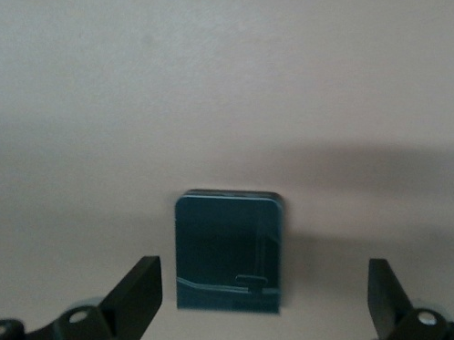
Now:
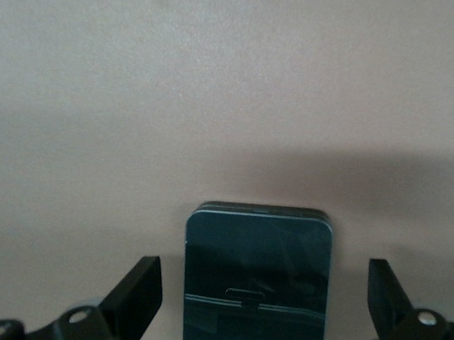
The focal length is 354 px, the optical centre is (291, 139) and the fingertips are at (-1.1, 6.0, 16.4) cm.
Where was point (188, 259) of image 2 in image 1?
[178, 232]
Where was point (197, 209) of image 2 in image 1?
[183, 194]
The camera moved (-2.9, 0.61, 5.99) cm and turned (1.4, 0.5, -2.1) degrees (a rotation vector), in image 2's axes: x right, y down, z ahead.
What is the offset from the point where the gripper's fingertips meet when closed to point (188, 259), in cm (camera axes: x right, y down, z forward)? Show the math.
In image 1: (178, 232)
Lens distortion: small
With the camera's turn undone = (178, 232) rotated by (-1.4, -0.5, 2.1) degrees = (170, 237)
Parallax in y = 237 - 259 = -22 px
Pixels from centre = 237 - 139 = 98 px
Depth = (focal length * move down - pixels from centre * move ahead) / parallax = (354 * 0.61 - 98 * 5.99) / (-22) = (215.94 - 587.02) / (-22) = -371.08 / (-22) = 16.9 cm
Right of the camera = (x - centre x) * depth / focal length = (188 - 291) * 16.9 / 354 = -4.9 cm
Down from the camera = (y - centre y) * depth / focal length = (259 - 139) * 16.9 / 354 = 5.7 cm
From the fingertips = (right, down, depth) - fingertips = (-4.9, 5.7, 16.9) - (-1.1, 6.0, 16.4) = (-3.8, -0.3, 0.5) cm
Between the fingers? maybe
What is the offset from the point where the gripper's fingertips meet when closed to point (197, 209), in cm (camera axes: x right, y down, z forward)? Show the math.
In image 1: (183, 194)
Lens distortion: small
With the camera's turn undone = (183, 194) rotated by (-1.4, -0.5, 2.1) degrees = (177, 199)
Parallax in x = 177 - 197 = -20 px
Pixels from centre = 177 - 291 = -114 px
Depth = (focal length * move right - pixels from centre * move ahead) / parallax = (354 * (-2.9) - (-114) * 5.99) / (-20) = (-1026.6 - (-682.86)) / (-20) = -343.74 / (-20) = 17.2 cm
Right of the camera = (x - centre x) * depth / focal length = (197 - 291) * 17.2 / 354 = -4.6 cm
Down from the camera = (y - centre y) * depth / focal length = (209 - 139) * 17.2 / 354 = 3.4 cm
From the fingertips = (right, down, depth) - fingertips = (-4.6, 3.4, 17.2) - (-1.1, 6.0, 16.4) = (-3.5, -2.6, 0.8) cm
Between the fingers? no
